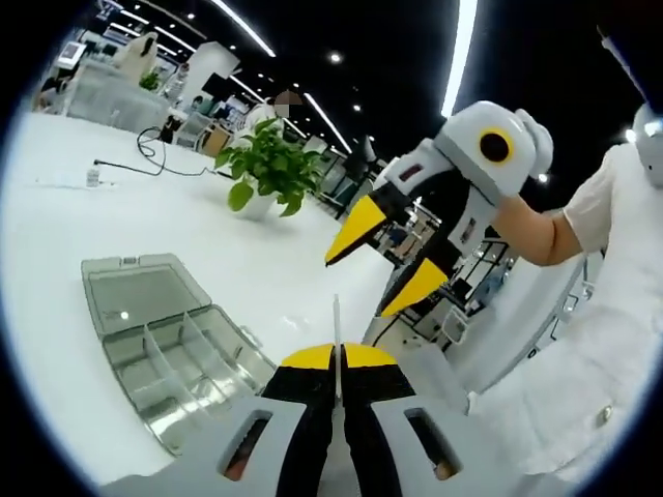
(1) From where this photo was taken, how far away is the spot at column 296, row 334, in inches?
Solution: It's roughly 14.2 inches from the lens.
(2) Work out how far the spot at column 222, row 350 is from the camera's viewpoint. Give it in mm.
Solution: The camera is 229 millimeters from the spot at column 222, row 350.
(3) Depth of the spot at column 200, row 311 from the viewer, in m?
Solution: Its depth is about 0.216 meters.
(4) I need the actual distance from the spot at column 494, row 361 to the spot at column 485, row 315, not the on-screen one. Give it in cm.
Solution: 72.2 centimeters
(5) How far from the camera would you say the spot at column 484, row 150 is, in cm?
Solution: Close to 11.7 centimeters.
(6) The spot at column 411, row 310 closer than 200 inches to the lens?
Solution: Yes.
